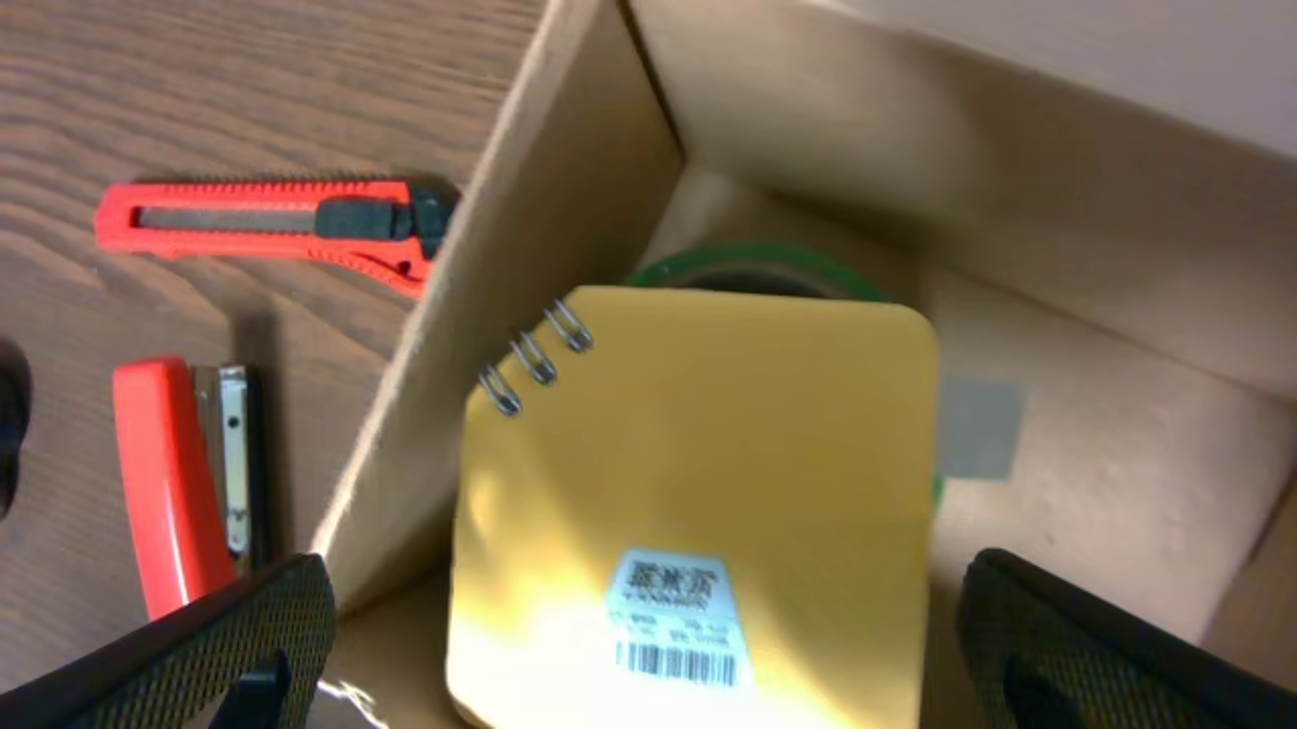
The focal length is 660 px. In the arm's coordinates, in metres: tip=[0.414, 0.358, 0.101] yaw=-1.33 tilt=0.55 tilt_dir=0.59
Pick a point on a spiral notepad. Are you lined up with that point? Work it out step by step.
Spiral notepad: at (698, 529)
Where the gripper would land: (660, 578)
Gap right in the picture ≈ 0.006 m
Gap up in the picture ≈ 0.008 m
Picture right, in the arm's axes = (cos(yaw), sin(yaw)) = (cos(-1.33), sin(-1.33)) = (0.238, -0.971)
Picture up, in the arm's axes = (-sin(yaw), cos(yaw)) = (0.971, 0.238)
Move = gap right × picture right + gap up × picture up = 0.006 × (0.238, -0.971) + 0.008 × (0.971, 0.238) = (0.009, -0.004) m
New position = tip + move = (0.414, 0.358) + (0.009, -0.004) = (0.423, 0.354) m
Distance to move = √(0.009² + (-0.004)²) = 0.010 m
Lined up (within 0.02 m)? 0.010 < 0.02, so yes
